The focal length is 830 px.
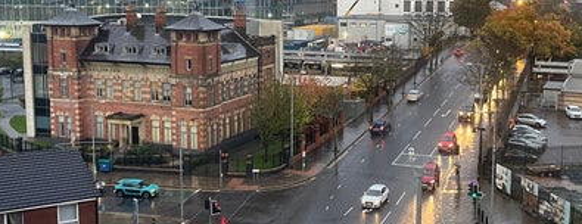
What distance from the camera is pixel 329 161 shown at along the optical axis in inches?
2349

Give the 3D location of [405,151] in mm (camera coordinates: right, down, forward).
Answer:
(8683, 2950, 62594)

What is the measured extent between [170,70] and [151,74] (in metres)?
1.88

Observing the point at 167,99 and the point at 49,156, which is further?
the point at 167,99

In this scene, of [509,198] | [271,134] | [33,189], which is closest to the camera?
[33,189]

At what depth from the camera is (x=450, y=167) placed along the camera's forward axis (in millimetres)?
57574

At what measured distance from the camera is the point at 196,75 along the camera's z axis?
5974 cm

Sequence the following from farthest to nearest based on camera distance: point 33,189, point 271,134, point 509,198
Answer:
point 271,134 > point 509,198 > point 33,189

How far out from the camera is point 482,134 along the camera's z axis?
199 ft

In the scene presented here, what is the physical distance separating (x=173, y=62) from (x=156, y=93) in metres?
3.15

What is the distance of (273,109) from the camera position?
196 feet

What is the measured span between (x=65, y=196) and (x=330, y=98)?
40.8m

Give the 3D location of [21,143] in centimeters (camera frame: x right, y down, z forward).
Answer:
(-2000, 234, 6311)

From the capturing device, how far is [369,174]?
55952mm

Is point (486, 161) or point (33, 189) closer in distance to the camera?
point (33, 189)

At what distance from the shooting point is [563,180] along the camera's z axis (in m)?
51.6

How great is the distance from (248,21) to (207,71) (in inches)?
737

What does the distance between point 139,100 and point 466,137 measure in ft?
85.3

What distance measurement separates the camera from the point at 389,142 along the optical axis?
217 feet

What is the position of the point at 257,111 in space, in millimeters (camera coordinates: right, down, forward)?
(-2456, -59, 60953)

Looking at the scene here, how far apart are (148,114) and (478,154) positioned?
2468 centimetres

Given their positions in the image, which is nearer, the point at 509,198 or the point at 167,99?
the point at 509,198

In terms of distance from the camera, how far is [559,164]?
5532cm
